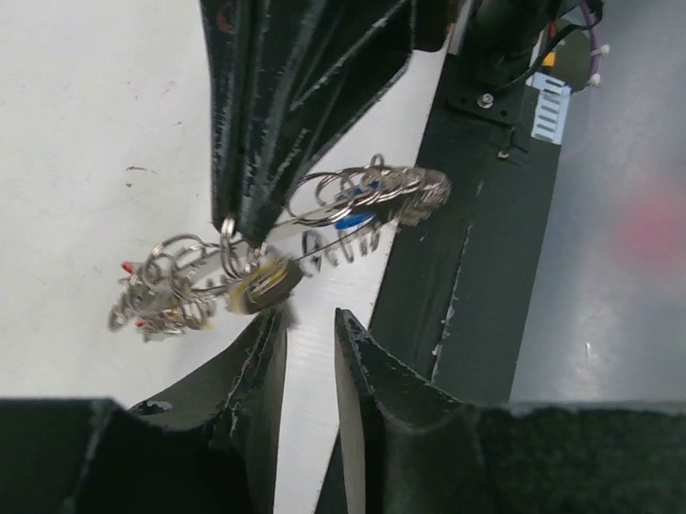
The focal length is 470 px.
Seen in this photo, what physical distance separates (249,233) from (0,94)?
41.5 cm

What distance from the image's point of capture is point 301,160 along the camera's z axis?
13.3 cm

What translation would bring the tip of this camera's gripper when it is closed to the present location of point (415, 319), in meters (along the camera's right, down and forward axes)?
(0.071, 0.033, 0.248)

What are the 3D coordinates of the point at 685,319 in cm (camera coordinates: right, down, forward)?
(30.3, 5.6, 42.7)

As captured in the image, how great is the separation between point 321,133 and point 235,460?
95 mm

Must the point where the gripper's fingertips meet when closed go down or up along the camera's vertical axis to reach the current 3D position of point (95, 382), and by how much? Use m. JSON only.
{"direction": "down", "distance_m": 0.080}

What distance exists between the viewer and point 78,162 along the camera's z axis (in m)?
0.393

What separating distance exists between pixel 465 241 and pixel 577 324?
120mm

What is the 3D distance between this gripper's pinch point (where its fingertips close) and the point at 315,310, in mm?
242

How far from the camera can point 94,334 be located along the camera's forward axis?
36.3 centimetres

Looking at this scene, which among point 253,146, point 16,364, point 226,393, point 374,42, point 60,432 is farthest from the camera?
point 16,364

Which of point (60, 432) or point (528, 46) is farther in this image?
point (528, 46)

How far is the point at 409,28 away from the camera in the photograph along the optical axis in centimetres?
13.8

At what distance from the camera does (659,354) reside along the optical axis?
0.416 m

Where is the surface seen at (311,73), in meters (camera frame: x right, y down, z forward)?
(-0.008, -0.047, 0.119)

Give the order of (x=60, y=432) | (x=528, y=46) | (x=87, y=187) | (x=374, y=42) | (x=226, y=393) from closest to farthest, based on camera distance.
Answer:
(x=60, y=432) → (x=226, y=393) → (x=374, y=42) → (x=87, y=187) → (x=528, y=46)

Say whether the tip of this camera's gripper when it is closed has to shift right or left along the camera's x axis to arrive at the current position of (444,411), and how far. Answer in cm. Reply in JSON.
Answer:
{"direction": "right", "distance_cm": 2.6}

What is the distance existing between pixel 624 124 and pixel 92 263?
0.508m

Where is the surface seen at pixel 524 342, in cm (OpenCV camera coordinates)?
(15.4, 7.3, 40.5)

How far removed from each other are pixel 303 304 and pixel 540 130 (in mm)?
279

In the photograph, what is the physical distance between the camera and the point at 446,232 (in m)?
0.418

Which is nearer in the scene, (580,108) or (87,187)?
(87,187)

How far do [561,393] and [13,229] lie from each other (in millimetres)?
481

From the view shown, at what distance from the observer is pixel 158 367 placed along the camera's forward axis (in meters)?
0.363

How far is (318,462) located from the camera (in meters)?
0.362

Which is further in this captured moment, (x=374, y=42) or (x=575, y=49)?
(x=575, y=49)

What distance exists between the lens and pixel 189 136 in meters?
0.411
